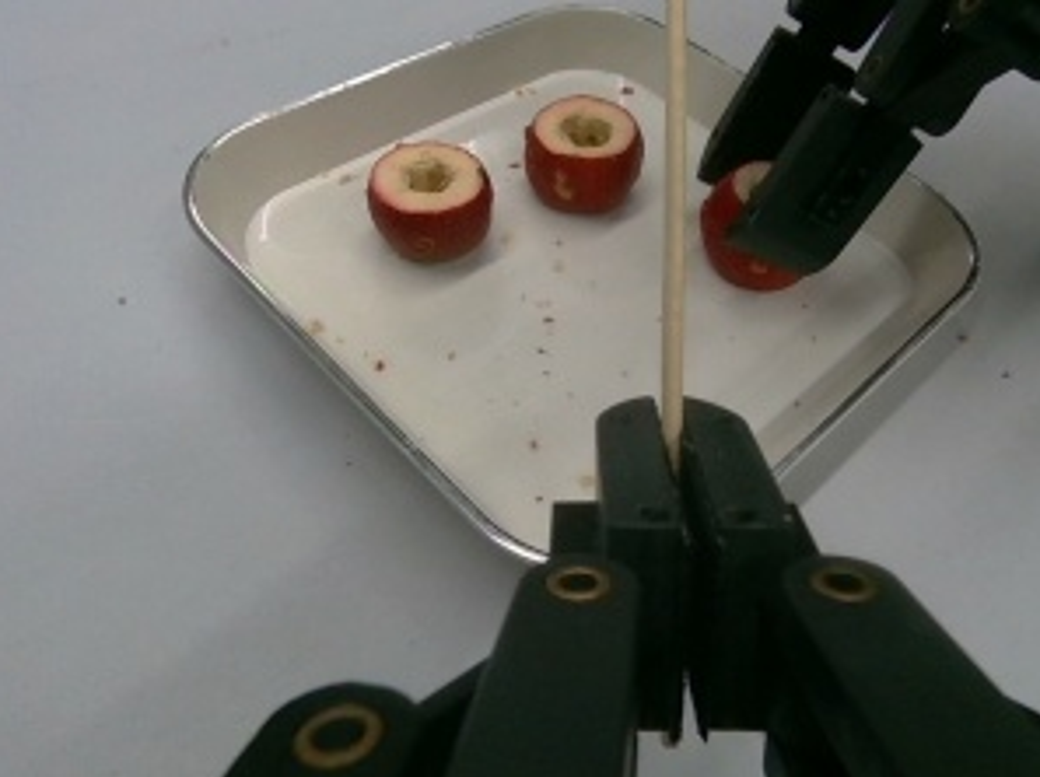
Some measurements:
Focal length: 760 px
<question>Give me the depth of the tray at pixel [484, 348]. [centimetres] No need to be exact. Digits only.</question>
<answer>17</answer>
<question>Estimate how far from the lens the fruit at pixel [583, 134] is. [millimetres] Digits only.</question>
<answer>198</answer>
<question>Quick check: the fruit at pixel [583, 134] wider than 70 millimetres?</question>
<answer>nope</answer>
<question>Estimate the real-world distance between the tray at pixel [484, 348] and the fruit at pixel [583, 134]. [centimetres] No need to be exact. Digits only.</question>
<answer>7</answer>
